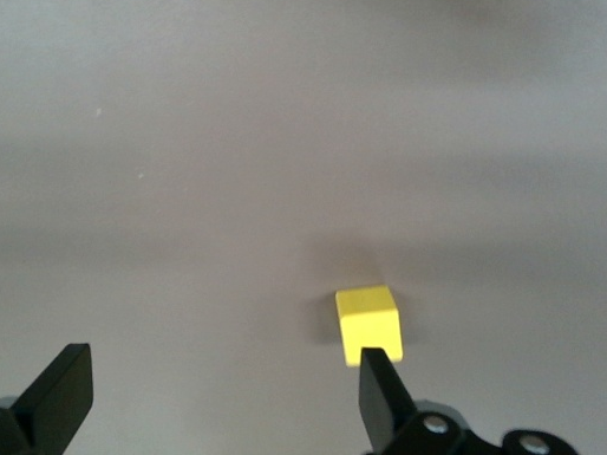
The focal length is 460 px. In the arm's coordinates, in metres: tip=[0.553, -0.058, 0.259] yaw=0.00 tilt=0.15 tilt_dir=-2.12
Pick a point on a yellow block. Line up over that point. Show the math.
Yellow block: at (366, 319)
Going straight down, the gripper lands at: (267, 189)
Error right in the picture ~ 0.086 m
Error up in the picture ~ -0.104 m
Picture right, in the arm's axes = (cos(yaw), sin(yaw)) = (cos(0.00), sin(0.00)) = (1.000, 0.000)
Picture up, in the arm's axes = (-sin(yaw), cos(yaw)) = (0.000, 1.000)
Move = error right * picture right + error up * picture up = 0.086 * (1.000, 0.000) + (-0.104) * (0.000, 1.000) = (0.086, -0.104) m
New position = tip + move = (0.553, -0.058) + (0.086, -0.104) = (0.639, -0.162) m
Length of the move = sqrt(0.086**2 + (-0.104)**2) = 0.135 m
Lined up before moving (within 0.02 m)? 0.135 >= 0.02, so no
